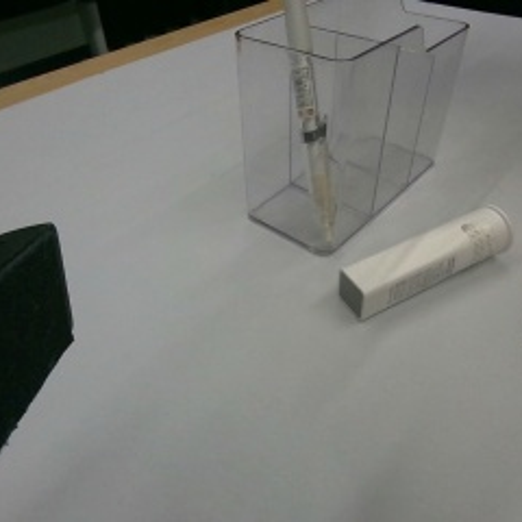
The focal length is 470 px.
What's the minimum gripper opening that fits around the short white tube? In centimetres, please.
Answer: 2.4 centimetres.
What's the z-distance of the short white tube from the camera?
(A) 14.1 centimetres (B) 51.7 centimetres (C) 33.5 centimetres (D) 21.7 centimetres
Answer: (D)
